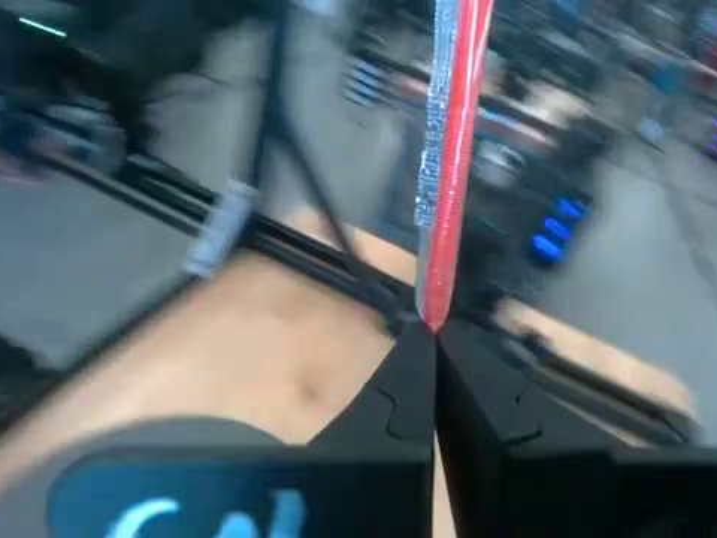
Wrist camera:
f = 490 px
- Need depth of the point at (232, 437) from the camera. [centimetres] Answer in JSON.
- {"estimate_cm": 56.3}
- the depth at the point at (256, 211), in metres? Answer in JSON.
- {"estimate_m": 0.869}
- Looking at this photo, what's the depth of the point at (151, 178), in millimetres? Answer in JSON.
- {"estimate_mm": 875}
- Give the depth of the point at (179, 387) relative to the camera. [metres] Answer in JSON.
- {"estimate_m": 0.594}
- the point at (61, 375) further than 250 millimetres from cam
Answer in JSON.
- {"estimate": true}
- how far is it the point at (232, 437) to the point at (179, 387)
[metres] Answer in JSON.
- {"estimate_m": 0.092}
